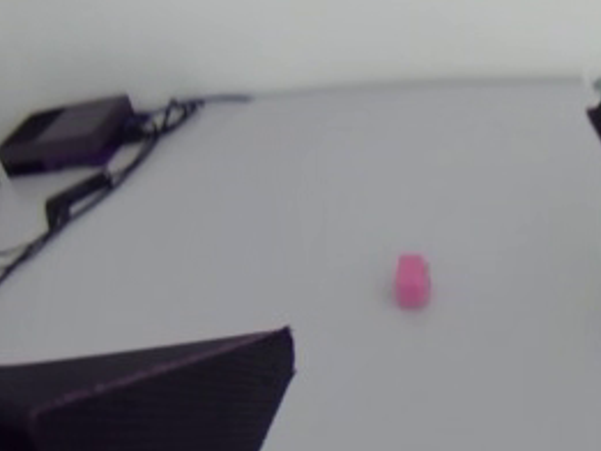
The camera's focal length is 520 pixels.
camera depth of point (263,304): 0.457 m.
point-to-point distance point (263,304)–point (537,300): 0.233 m.
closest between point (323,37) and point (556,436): Point (556,436).
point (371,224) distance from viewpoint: 0.500 m.
